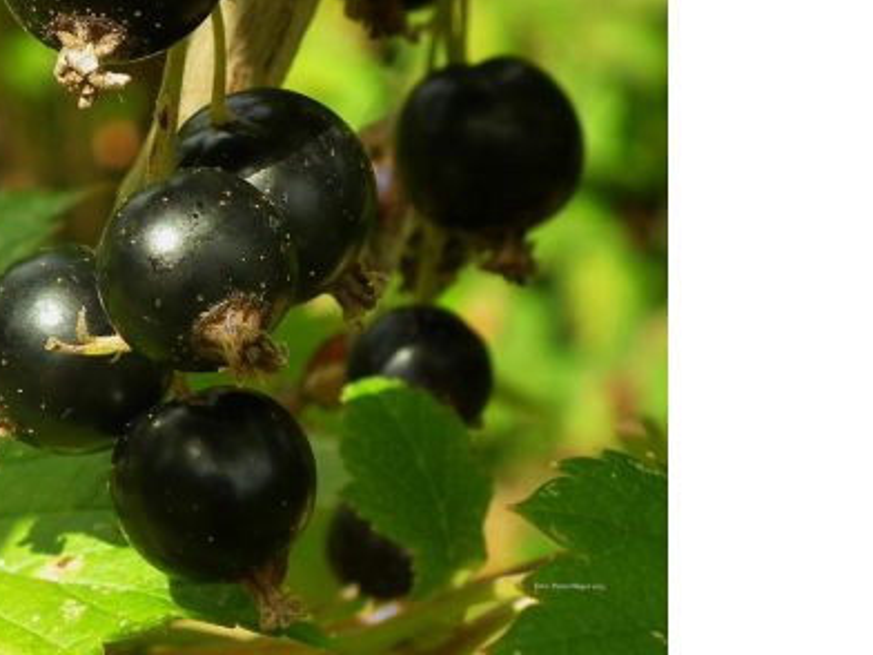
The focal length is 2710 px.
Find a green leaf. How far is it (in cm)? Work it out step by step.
Location: (415, 477)
Endpoints: (368, 379), (457, 569)
Size in the image = √((457 - 368)² + (569 - 379)²) = 210 px
True size ≈ 1.2 cm
Depth = focal length × true size / size in the image = 2710 × 1.2 / 210 = 15.5 cm
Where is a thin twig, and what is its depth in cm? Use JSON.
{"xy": [219, 67], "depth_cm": 12.7}
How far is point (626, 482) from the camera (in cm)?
14.4
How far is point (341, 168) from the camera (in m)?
0.128
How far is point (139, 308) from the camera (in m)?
0.119
